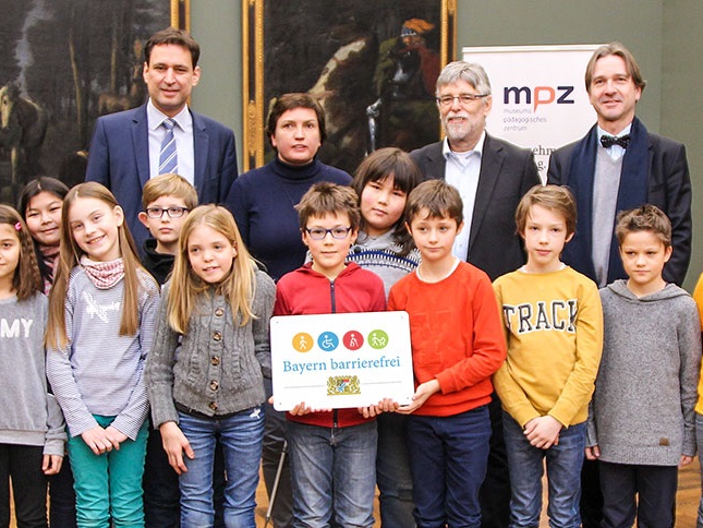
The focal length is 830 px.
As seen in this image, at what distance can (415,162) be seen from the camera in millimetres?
3824

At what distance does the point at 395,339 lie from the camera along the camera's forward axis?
10.2 ft

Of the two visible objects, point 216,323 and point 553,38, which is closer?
point 216,323

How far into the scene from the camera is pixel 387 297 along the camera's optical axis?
11.0 feet

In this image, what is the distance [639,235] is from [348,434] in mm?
1377

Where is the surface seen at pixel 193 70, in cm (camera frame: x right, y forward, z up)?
(-78, 410, 96)

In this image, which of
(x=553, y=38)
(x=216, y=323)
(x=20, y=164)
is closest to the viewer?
(x=216, y=323)

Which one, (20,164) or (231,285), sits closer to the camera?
(231,285)

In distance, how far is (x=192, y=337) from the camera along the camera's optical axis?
10.1 ft

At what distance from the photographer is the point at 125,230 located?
334 cm

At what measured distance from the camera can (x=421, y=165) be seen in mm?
3806

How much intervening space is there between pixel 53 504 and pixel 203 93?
514cm

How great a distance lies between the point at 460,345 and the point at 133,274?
1.29 meters

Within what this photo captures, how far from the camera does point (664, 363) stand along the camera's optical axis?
334cm

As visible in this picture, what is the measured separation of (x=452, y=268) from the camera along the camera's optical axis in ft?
10.6

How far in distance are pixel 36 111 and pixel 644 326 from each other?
5.72 m

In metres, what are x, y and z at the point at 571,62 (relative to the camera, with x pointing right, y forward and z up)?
(1.97, 7.61, 1.81)

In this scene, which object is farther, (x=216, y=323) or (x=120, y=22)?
(x=120, y=22)

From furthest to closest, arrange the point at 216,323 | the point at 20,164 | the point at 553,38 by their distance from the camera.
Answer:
the point at 553,38, the point at 20,164, the point at 216,323

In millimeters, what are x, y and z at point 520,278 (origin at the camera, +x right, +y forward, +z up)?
(670, 3358, -58)

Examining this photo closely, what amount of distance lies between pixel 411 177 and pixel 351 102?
471 cm

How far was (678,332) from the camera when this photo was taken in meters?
3.35

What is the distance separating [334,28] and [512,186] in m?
4.66
